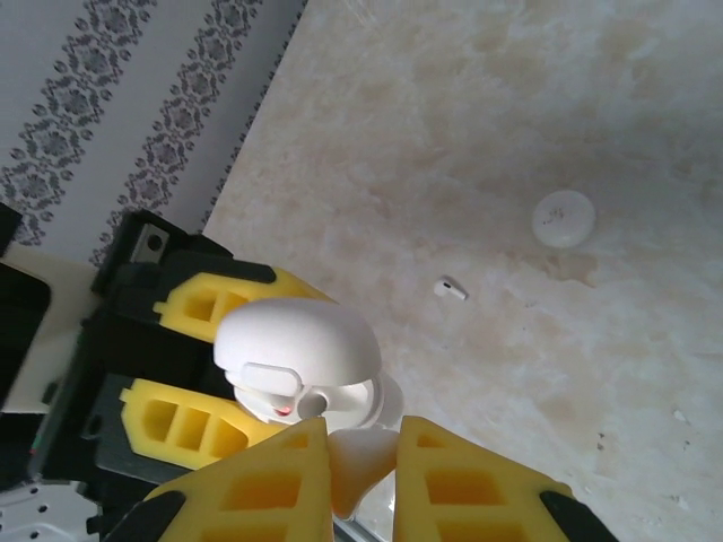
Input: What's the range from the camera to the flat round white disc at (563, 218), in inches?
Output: About 14.2 in.
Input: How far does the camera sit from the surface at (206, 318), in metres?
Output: 0.139 m from the camera.
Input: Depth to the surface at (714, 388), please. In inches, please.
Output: Roughly 11.5 in.
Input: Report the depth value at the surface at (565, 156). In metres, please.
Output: I'd say 0.395 m.
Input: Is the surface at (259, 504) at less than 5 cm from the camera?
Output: no
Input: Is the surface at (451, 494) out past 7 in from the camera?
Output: no
